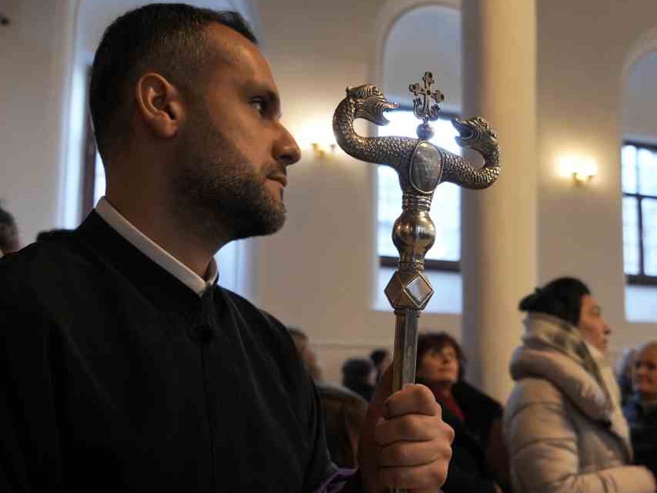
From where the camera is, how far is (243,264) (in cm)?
751

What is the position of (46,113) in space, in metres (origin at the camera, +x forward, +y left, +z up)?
(7.23, 2.23, 1.05)

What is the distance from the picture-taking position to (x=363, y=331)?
7609 millimetres

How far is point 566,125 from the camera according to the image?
866 centimetres

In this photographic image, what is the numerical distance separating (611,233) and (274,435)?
8.07 metres

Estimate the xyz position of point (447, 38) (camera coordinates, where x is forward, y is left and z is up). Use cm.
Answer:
(903, -125, 218)

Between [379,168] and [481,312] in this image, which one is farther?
[379,168]

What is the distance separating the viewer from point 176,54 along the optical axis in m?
1.18

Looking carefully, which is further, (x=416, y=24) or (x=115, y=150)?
(x=416, y=24)

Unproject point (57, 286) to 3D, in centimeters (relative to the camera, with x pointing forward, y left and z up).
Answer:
(100, 30, -5)

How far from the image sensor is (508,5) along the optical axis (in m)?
5.41

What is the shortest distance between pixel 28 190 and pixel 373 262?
290 centimetres

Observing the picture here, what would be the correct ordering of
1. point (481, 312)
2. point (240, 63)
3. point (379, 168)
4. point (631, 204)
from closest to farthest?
point (240, 63) → point (481, 312) → point (379, 168) → point (631, 204)

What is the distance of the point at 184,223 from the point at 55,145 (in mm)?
6501

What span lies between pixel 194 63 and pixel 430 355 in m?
2.65

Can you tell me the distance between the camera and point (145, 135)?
1155 mm

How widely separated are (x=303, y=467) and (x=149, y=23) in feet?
2.07

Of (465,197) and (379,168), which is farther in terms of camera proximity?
(379,168)

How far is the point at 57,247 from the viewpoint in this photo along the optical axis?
42.1 inches

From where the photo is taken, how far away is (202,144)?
3.69 ft

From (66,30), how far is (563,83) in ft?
15.5

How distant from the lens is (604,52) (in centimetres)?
901

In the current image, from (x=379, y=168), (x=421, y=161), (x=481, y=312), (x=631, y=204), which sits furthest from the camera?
(x=631, y=204)
